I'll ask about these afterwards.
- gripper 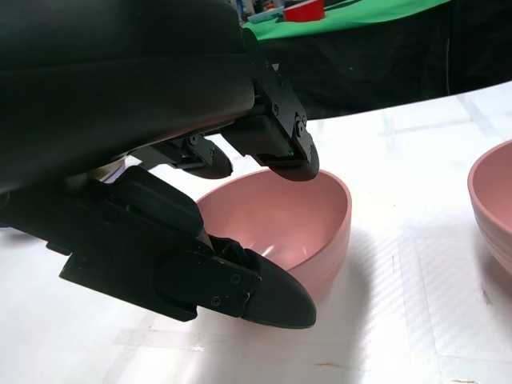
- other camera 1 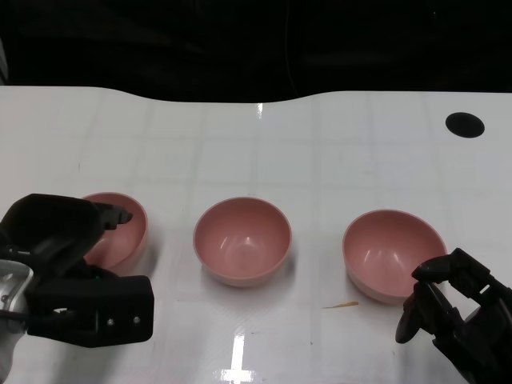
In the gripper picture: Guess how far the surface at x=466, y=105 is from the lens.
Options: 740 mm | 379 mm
379 mm

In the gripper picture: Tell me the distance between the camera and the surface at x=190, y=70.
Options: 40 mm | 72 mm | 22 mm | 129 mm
72 mm

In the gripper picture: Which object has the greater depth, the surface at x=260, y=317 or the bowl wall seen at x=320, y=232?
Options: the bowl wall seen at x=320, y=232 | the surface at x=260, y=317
the bowl wall seen at x=320, y=232

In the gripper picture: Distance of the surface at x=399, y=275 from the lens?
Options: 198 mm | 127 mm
198 mm

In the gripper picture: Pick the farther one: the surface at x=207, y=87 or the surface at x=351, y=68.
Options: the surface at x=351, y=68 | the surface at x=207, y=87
the surface at x=351, y=68

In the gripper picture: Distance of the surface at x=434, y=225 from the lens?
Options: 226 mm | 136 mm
226 mm

